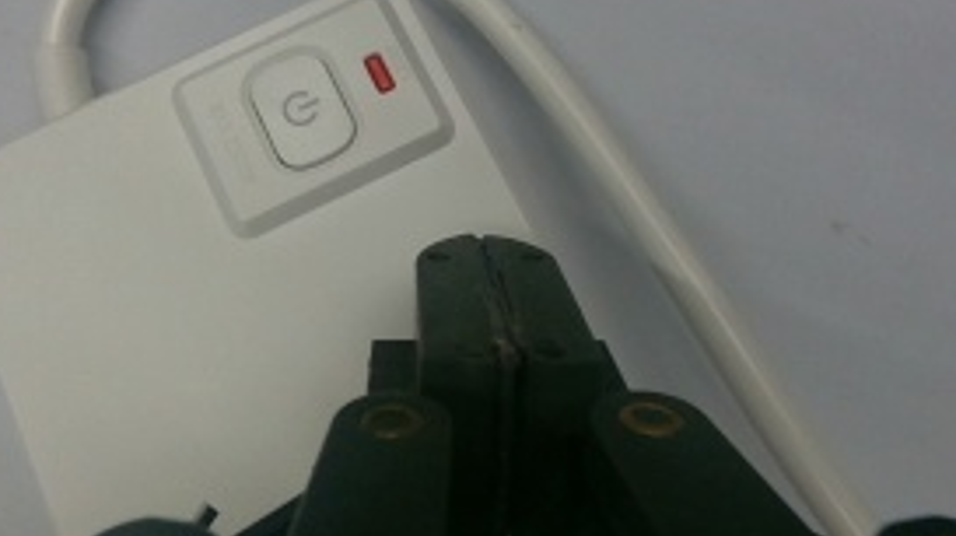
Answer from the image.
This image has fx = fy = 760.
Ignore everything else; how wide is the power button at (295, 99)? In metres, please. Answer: 0.013 m
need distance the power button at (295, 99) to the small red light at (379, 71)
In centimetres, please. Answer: 1.4 cm
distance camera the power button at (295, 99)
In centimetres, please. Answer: 12.0 cm
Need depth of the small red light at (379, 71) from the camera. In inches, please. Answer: 4.7 in
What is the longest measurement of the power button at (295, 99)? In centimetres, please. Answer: 1.8 cm
